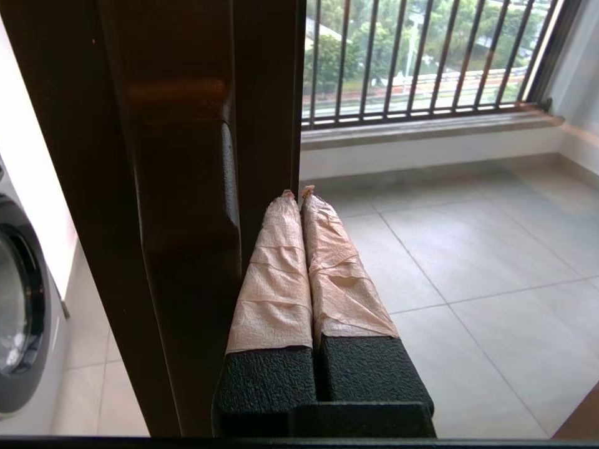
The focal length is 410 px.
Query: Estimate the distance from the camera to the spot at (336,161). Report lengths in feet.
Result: 7.2 ft
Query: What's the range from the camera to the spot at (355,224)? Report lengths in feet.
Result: 6.5 ft
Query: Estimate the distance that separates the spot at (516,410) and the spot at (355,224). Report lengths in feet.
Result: 3.2 ft
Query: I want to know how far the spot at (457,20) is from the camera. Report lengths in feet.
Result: 6.8 ft
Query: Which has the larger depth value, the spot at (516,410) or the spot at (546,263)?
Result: the spot at (546,263)
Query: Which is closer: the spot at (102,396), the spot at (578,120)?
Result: the spot at (102,396)
